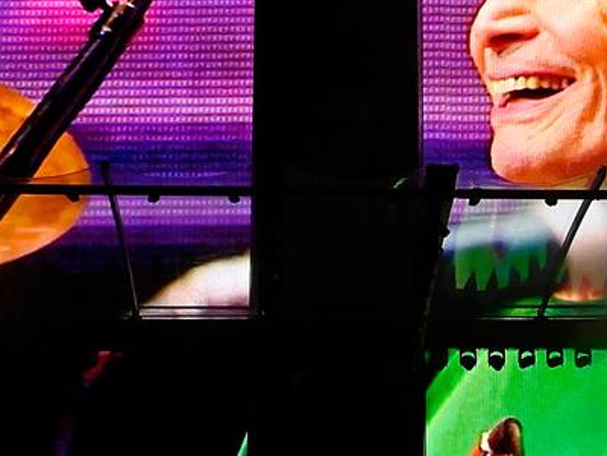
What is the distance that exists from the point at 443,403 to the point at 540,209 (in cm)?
365

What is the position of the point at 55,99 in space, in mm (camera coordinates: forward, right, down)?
(17859, -3608, -1874)

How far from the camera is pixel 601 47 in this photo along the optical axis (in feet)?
59.4

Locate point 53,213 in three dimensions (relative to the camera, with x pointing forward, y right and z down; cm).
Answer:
(1754, -353, -22)

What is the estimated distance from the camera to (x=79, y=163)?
59.0ft

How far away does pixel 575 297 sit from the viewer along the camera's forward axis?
57.9 feet

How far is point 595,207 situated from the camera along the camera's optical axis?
53.8 ft

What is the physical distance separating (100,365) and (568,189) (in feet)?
24.9

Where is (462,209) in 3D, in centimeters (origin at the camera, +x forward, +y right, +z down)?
(1635, 212, -26)

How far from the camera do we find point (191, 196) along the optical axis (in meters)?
17.8

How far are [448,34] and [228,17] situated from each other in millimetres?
3332

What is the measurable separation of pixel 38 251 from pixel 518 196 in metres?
6.93

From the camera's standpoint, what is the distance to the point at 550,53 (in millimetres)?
18140

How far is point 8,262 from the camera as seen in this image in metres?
17.4

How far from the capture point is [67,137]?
17.9 meters

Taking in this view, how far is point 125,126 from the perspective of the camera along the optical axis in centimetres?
1800
